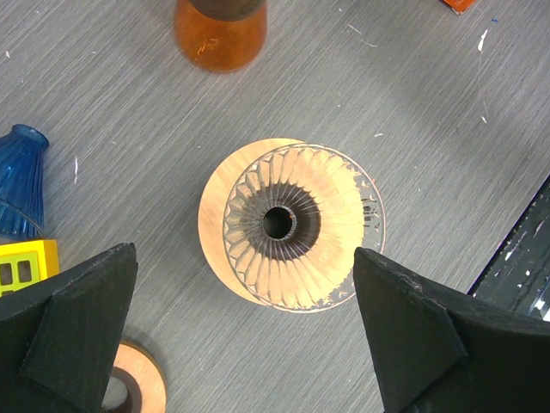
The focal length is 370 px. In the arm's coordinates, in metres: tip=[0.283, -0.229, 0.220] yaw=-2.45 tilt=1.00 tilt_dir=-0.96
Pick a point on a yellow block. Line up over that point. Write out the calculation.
Yellow block: at (0, 268)
Where the gripper would land: (227, 254)
Offset right in the picture ≈ -0.177 m
Offset up in the picture ≈ -0.011 m
Picture right, in the arm's axes = (cos(yaw), sin(yaw)) = (cos(-2.45), sin(-2.45)) = (-0.770, -0.638)
Picture up, in the arm's axes = (-sin(yaw), cos(yaw)) = (0.638, -0.770)
Move = offset right × picture right + offset up × picture up = -0.177 × (-0.770, -0.638) + (-0.011) × (0.638, -0.770) = (0.129, 0.121) m
Goal = tip + move = (0.283, -0.229) + (0.129, 0.121) = (0.412, -0.108) m
Distance to move = √(0.129² + 0.121²) = 0.177 m
Lined up before the move (within 0.02 m)? 0.177 ≥ 0.02, so no
